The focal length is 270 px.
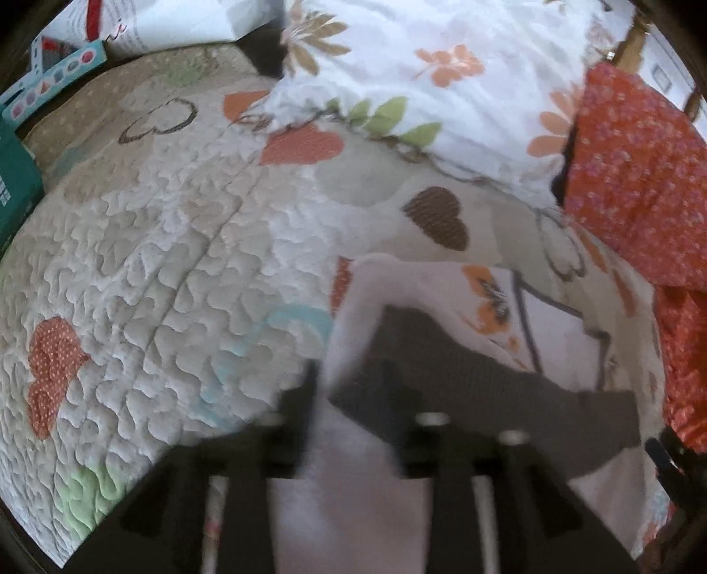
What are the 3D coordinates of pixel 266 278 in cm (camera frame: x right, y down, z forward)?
(-5.7, -1.2, 18.0)

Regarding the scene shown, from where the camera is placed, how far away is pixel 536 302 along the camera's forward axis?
0.220 m

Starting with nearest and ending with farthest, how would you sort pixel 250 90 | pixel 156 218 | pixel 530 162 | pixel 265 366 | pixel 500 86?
pixel 265 366
pixel 156 218
pixel 500 86
pixel 530 162
pixel 250 90

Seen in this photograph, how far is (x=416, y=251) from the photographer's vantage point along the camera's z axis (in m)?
0.221

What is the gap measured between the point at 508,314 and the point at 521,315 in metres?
0.017

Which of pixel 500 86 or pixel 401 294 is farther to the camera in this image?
pixel 500 86

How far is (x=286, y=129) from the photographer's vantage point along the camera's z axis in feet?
0.827

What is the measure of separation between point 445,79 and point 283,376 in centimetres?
32.1

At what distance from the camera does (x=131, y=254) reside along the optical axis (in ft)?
0.508

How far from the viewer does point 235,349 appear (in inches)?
6.02

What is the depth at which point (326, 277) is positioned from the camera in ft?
0.628

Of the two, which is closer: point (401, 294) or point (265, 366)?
point (265, 366)

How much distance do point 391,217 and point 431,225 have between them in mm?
39

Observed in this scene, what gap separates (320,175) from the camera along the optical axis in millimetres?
234

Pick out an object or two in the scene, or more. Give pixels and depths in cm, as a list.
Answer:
- floral pillow [442,80]: 21.2 cm
- heart-patterned quilt [177,265]: 16.4 cm

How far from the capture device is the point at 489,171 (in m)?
0.279

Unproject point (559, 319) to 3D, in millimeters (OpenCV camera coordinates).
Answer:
(207, 23, 209)

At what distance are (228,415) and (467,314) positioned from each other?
18.1 cm
